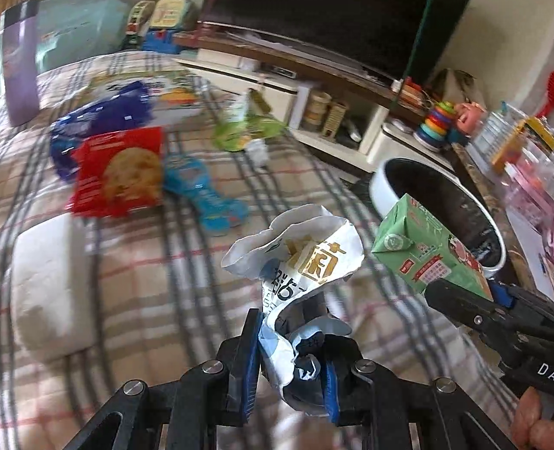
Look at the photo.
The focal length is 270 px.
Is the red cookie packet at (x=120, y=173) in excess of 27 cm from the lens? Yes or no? No
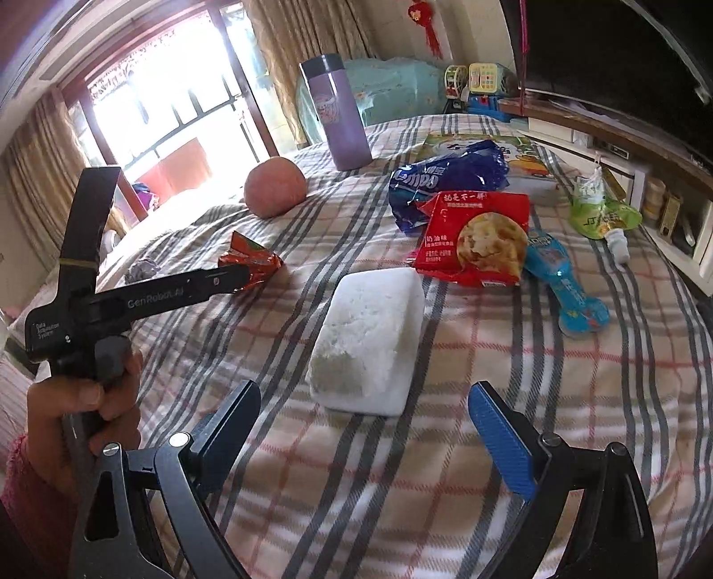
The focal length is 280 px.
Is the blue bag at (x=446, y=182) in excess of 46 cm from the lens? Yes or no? No
